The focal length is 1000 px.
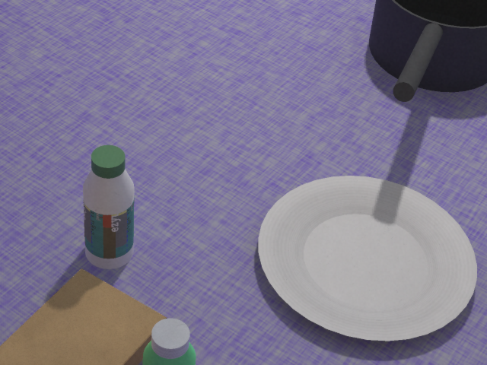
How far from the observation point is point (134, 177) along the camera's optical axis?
1.051 meters

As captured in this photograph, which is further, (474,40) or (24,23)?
(24,23)

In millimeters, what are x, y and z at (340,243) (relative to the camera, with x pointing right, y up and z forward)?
(97, -61, 1002)

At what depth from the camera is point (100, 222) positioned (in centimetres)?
91.4

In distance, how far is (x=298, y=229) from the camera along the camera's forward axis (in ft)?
3.299

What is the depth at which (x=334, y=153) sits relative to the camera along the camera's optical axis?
110.5 centimetres

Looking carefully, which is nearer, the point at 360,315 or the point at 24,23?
the point at 360,315

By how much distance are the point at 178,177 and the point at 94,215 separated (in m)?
0.165

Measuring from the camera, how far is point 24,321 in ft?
2.971

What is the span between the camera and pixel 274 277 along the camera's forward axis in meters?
0.949

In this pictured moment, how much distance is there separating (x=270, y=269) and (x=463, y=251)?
0.646 feet

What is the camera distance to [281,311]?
938mm

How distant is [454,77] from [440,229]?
245 millimetres

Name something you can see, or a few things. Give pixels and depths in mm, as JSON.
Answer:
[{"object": "bottle", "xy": [108, 209], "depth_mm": 901}]

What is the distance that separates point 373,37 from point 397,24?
66mm

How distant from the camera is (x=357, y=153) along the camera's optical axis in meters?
1.108

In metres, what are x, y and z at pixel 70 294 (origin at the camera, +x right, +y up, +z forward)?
(-0.156, -0.101, 0.900)

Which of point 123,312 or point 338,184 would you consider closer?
point 123,312
